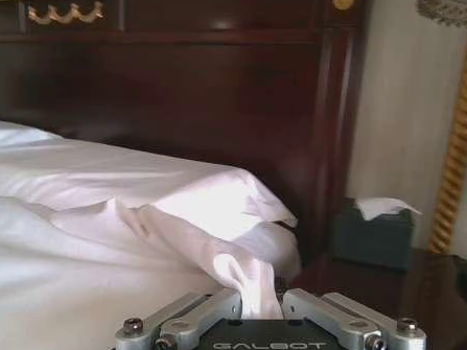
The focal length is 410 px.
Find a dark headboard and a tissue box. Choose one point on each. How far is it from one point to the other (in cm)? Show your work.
Dark headboard: pixel (220, 56), depth ~ 98.6 cm
Tissue box: pixel (380, 241), depth ~ 63.6 cm
Gap across the image ~ 48.1 cm
Depth gap = 98.6 - 63.6 = 35.0 cm
Distance = sqrt(gap across the image**2 + depth gap**2) = sqrt(48.1**2 + 35.0**2) = 59.5 cm
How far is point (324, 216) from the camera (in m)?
0.896
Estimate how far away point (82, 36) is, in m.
1.218
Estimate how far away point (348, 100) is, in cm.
84.1
